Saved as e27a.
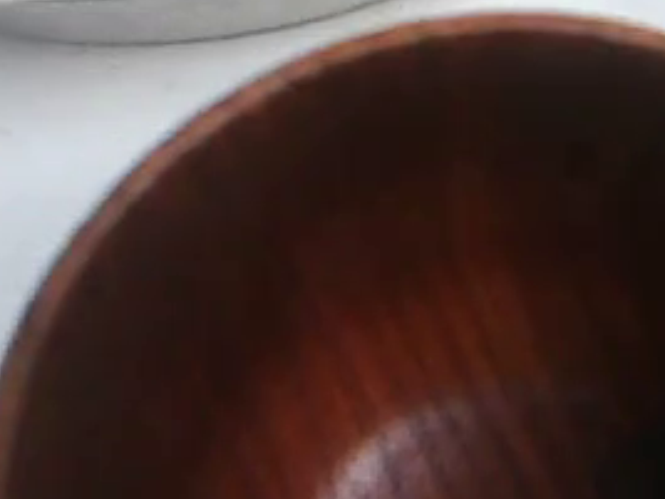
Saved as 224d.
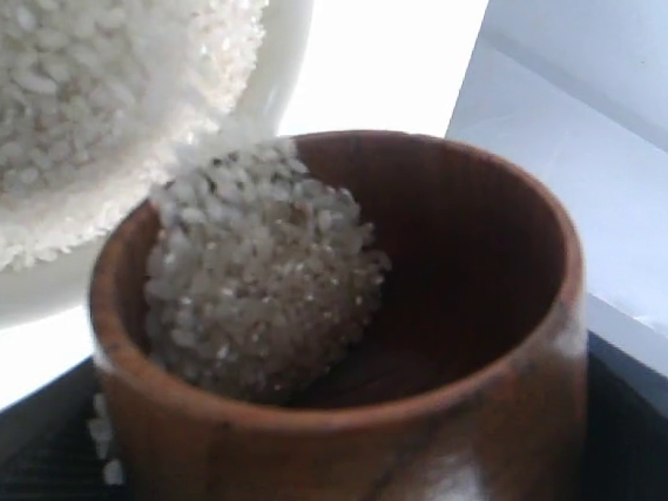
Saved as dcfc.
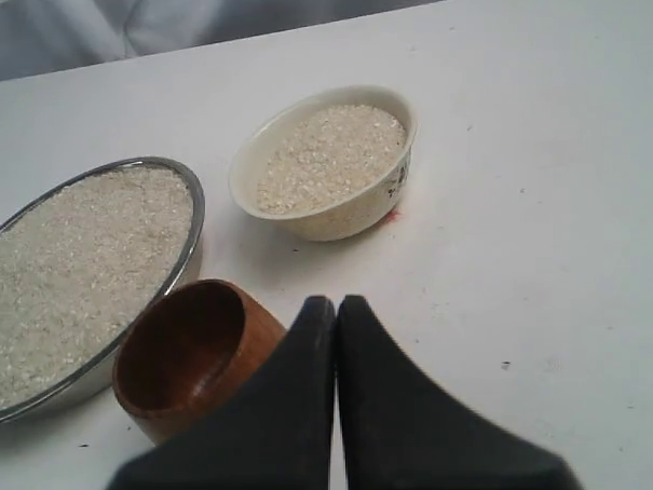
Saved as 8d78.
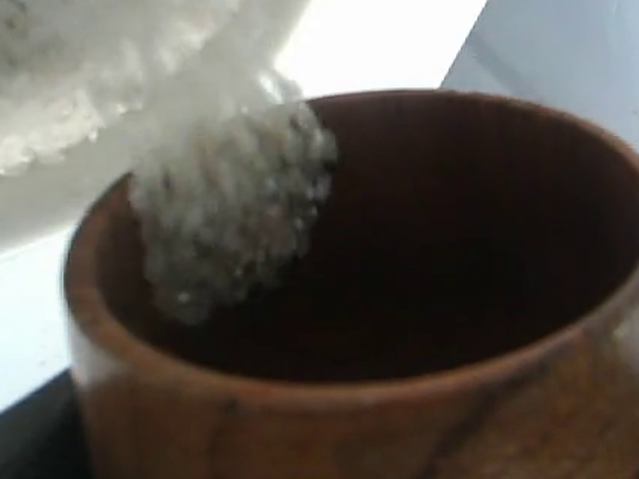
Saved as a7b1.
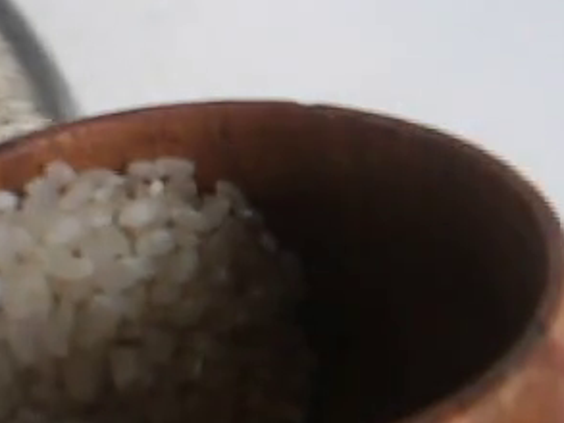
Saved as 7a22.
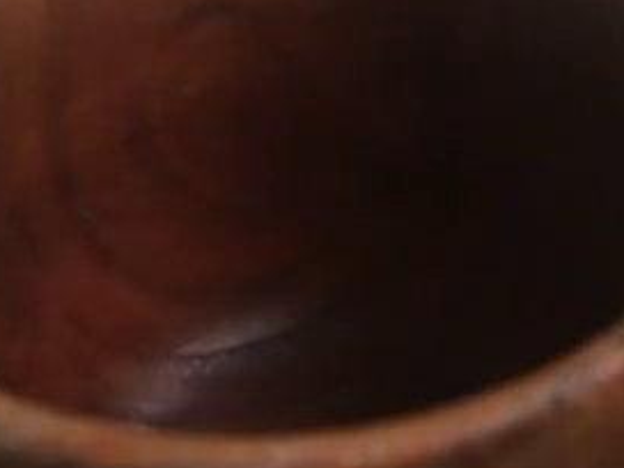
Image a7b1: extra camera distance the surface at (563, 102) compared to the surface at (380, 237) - 28.0 centimeters
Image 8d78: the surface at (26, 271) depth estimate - 26.5 centimeters
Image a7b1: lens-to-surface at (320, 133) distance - 11.6 centimeters
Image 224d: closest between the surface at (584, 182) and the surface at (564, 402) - The surface at (564, 402)
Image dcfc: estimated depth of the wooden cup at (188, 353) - 27.8 centimeters
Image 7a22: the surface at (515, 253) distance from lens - 12.3 centimeters
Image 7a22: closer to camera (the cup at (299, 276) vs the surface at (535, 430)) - The surface at (535, 430)
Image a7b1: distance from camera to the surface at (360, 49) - 35.7 centimeters
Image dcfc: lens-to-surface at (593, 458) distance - 22.3 centimeters
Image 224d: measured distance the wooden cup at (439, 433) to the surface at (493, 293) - 5.4 centimeters
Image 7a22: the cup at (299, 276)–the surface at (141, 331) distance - 1.9 centimeters
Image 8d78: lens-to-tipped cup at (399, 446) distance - 6.2 centimeters
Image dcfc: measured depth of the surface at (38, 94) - 75.0 centimeters
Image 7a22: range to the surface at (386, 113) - 12.2 centimeters
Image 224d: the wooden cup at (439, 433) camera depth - 6.3 centimeters
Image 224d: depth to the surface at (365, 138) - 11.1 centimeters
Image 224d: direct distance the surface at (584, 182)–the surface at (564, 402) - 50.3 centimeters
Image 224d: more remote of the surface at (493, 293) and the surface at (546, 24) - The surface at (546, 24)
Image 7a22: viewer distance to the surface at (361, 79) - 12.0 centimeters
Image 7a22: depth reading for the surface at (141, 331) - 12.6 centimeters
